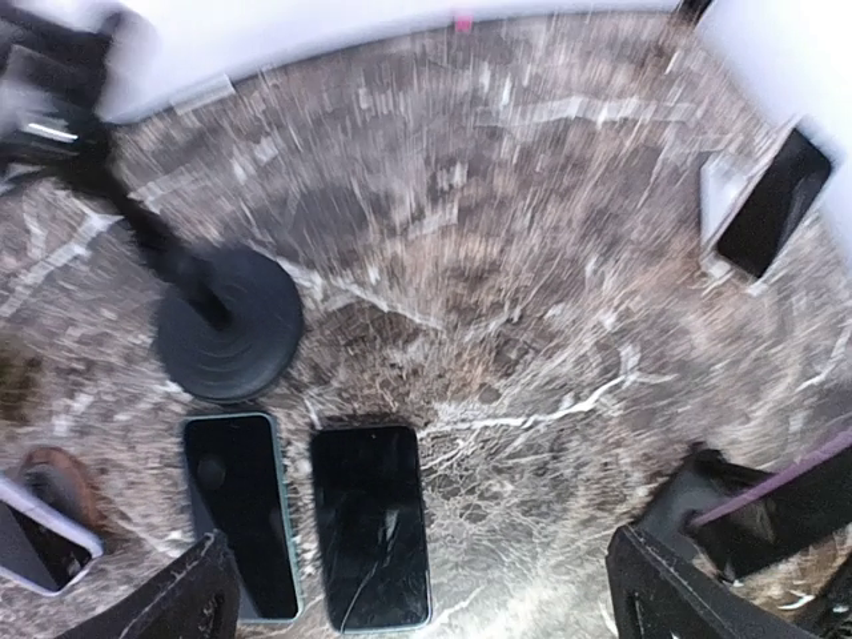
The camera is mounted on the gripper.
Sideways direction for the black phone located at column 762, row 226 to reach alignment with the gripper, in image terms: left.
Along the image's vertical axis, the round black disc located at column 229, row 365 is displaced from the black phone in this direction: down.
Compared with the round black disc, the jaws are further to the right in the image.
